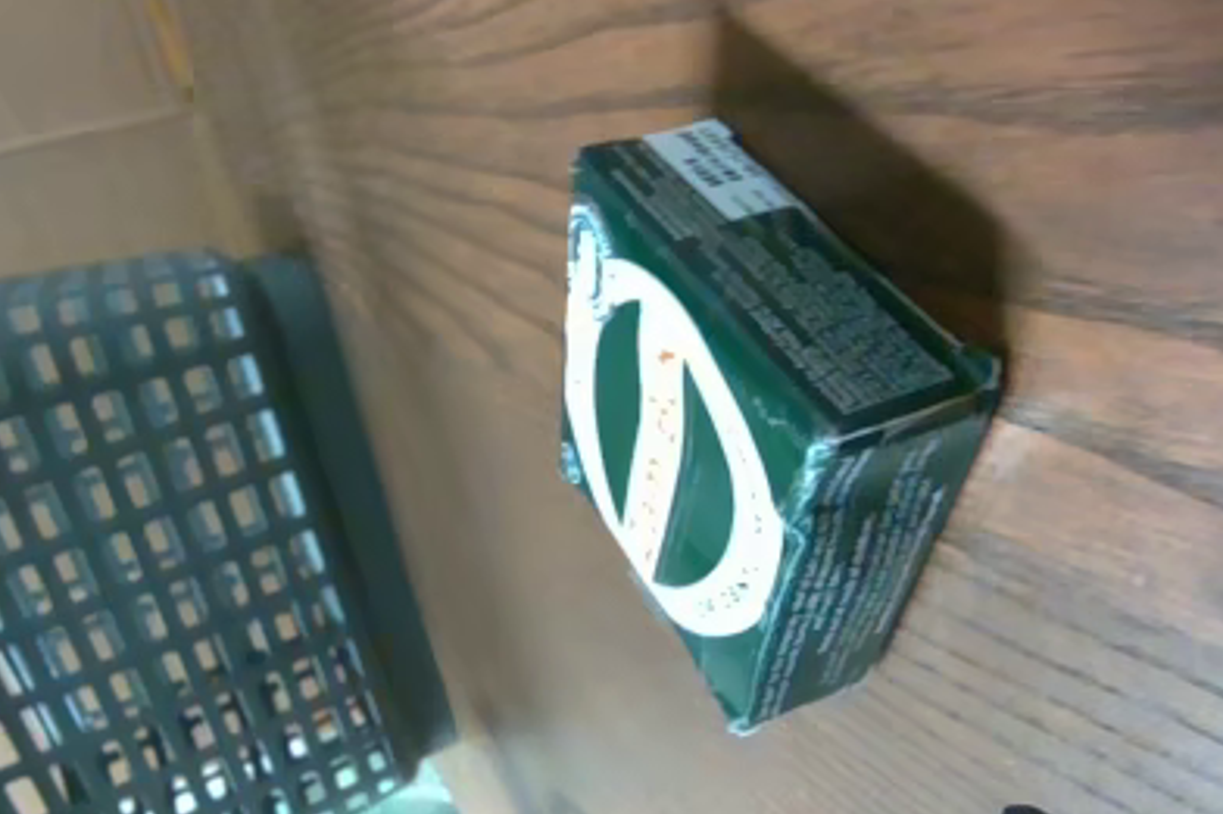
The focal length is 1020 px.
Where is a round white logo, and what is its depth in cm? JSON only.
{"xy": [712, 606], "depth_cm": 14.3}
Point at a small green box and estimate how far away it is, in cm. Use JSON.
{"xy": [775, 400], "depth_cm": 11.1}
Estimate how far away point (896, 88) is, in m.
0.110
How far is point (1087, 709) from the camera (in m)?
0.117
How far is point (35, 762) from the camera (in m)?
0.526
